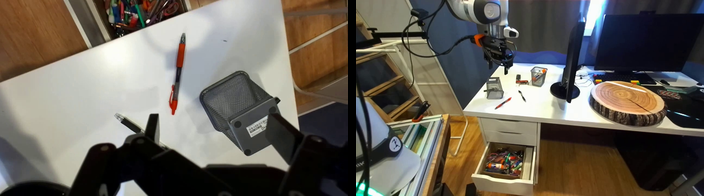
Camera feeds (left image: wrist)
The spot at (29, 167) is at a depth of 14.7 inches.
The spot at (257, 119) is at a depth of 10.4 inches.
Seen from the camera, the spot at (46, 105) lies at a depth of 13.4 inches.
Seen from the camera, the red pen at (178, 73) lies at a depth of 13.5 inches.
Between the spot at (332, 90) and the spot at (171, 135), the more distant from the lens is the spot at (332, 90).
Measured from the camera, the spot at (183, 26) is 12.7 inches away.
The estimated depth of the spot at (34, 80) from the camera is 12.8 inches.
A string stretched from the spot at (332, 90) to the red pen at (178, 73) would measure 41.7 inches.
